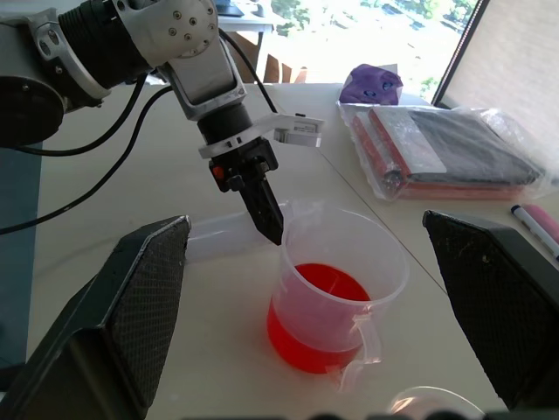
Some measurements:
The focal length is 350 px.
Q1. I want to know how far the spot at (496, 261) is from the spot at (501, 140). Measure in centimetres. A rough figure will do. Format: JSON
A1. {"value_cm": 60}

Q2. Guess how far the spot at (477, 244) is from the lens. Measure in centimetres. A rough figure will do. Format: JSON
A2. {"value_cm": 8}

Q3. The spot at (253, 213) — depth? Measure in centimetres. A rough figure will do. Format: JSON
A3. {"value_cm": 31}

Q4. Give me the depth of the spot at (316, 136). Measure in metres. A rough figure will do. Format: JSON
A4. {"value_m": 0.31}

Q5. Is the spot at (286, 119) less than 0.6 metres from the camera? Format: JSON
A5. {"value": true}

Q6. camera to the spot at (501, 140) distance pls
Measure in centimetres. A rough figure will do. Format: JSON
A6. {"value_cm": 56}

